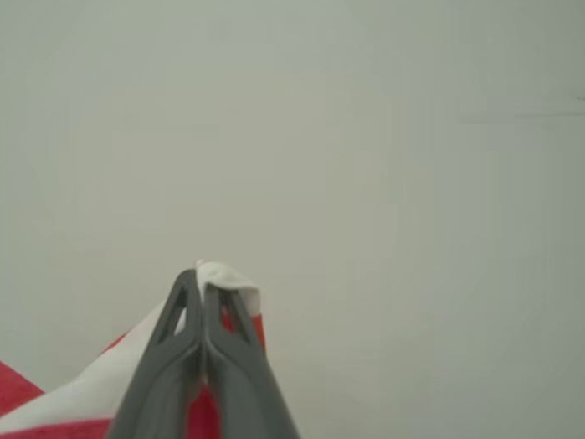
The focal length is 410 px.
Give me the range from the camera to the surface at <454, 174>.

around 403 millimeters

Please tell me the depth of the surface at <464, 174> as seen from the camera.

around 402 millimeters

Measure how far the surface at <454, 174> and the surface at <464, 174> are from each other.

around 8 millimeters

